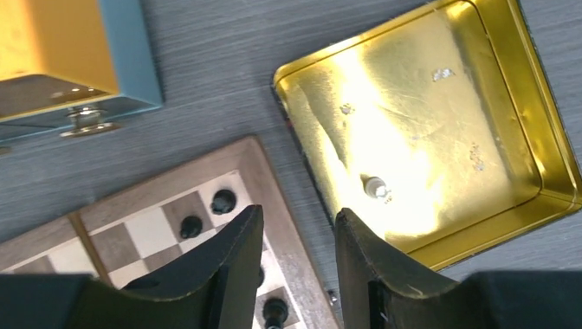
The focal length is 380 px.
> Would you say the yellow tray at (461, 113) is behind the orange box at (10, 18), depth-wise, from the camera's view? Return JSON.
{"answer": true}
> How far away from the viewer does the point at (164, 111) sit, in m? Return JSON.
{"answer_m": 0.299}
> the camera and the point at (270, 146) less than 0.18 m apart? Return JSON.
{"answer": false}
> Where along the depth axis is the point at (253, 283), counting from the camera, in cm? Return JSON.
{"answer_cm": 11.6}
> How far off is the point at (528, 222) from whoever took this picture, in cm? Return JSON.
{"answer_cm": 26.3}
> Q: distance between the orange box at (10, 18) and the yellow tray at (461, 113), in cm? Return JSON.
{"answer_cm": 28.3}
